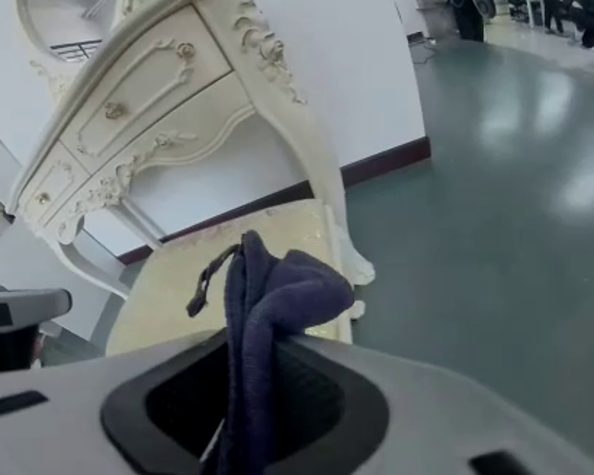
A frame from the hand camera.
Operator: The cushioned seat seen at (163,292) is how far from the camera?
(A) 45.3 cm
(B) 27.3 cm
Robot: (B) 27.3 cm
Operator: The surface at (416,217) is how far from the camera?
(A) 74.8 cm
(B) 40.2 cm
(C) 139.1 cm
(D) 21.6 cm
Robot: (A) 74.8 cm
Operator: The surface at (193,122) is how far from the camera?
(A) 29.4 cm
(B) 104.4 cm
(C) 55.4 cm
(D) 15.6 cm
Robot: (A) 29.4 cm
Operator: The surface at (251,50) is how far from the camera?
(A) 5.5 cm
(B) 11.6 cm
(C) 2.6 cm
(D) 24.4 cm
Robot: (D) 24.4 cm
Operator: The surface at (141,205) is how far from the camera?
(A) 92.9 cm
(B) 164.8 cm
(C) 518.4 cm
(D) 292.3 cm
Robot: (A) 92.9 cm
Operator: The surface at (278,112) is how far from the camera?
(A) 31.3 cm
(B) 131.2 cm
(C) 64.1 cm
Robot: (A) 31.3 cm
